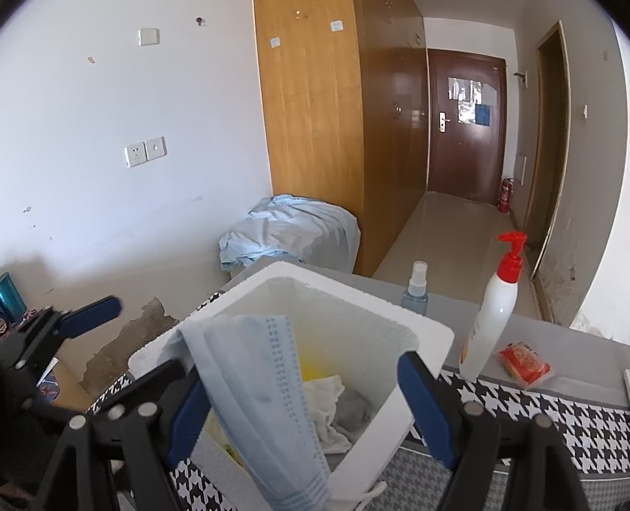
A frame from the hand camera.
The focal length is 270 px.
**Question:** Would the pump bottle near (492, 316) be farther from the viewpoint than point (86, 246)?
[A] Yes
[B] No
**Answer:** [B] No

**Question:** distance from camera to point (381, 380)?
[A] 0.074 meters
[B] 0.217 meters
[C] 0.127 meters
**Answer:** [B] 0.217 meters

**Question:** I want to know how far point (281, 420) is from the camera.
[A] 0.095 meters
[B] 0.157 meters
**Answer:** [A] 0.095 meters

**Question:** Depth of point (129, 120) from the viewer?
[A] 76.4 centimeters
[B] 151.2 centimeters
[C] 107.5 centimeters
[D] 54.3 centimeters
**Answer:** [A] 76.4 centimeters

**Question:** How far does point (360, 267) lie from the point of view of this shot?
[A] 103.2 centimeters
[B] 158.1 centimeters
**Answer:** [B] 158.1 centimeters

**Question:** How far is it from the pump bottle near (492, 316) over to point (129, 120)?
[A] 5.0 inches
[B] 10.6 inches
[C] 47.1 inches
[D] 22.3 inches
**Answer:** [C] 47.1 inches

